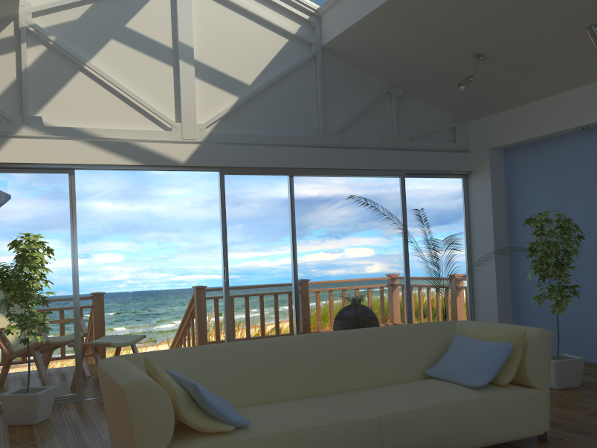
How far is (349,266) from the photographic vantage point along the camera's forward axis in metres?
6.74

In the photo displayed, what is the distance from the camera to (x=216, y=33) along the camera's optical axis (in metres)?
6.35

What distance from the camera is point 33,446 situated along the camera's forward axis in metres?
4.25

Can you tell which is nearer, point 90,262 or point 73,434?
point 73,434

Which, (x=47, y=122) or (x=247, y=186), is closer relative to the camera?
(x=47, y=122)

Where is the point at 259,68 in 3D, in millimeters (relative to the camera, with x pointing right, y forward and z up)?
(-377, 6506, 1517)

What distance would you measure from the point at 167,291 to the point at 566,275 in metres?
8.79

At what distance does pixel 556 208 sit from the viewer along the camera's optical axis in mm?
6495

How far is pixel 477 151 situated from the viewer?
7.28 metres

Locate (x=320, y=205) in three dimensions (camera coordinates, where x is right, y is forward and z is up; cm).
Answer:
(22, 665, 19)

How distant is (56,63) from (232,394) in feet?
11.8

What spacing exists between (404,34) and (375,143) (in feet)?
4.19

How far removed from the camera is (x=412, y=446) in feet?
10.7

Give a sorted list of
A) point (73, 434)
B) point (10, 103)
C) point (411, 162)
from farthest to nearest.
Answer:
1. point (411, 162)
2. point (10, 103)
3. point (73, 434)

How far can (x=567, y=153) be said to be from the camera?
20.8 ft

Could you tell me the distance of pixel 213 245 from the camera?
12.7 m

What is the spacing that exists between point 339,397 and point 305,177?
10.8 ft

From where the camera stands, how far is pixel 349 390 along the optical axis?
12.6 ft

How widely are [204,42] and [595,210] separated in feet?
13.1

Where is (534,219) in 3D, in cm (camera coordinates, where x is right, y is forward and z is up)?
(184, 507, 3)

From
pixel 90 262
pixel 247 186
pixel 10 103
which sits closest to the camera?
pixel 10 103

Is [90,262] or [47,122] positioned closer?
[47,122]

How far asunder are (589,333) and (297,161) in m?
3.24
